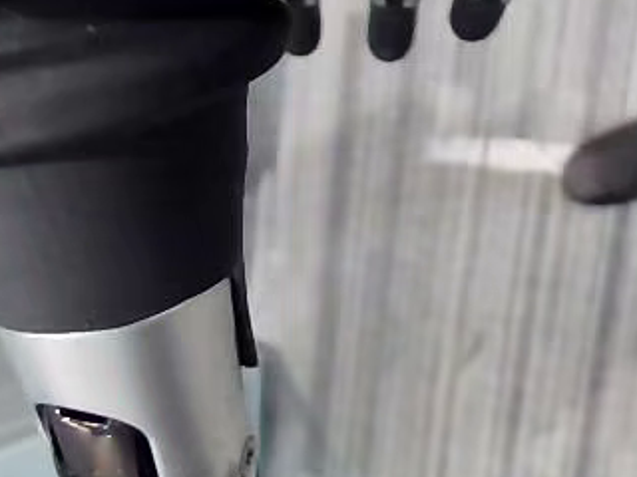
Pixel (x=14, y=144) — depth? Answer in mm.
47 millimetres.
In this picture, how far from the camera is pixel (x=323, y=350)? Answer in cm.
70.2 centimetres.
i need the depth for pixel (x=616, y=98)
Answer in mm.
537 millimetres.
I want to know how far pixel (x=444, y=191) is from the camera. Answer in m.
0.618 metres.
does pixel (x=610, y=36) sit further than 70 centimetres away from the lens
No.
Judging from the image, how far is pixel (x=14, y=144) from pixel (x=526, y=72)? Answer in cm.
58.9 centimetres.
